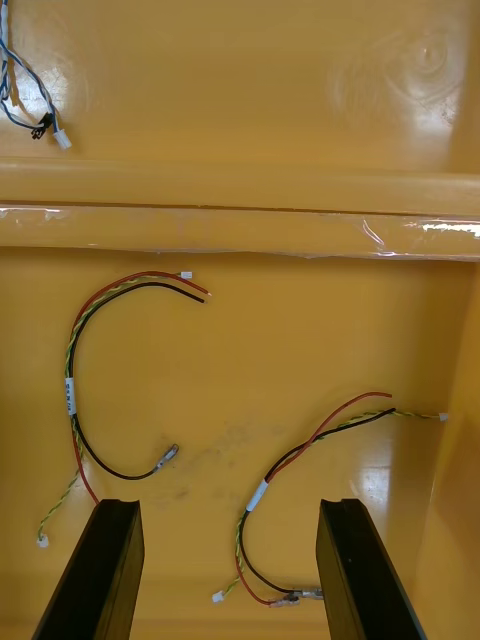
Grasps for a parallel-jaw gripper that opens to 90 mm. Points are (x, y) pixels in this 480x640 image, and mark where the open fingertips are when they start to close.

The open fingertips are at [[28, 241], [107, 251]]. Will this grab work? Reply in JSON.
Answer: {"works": false, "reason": "misses"}

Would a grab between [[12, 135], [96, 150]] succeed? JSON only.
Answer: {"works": true}

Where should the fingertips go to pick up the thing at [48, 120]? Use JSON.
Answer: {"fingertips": [[4, 117], [107, 149]]}

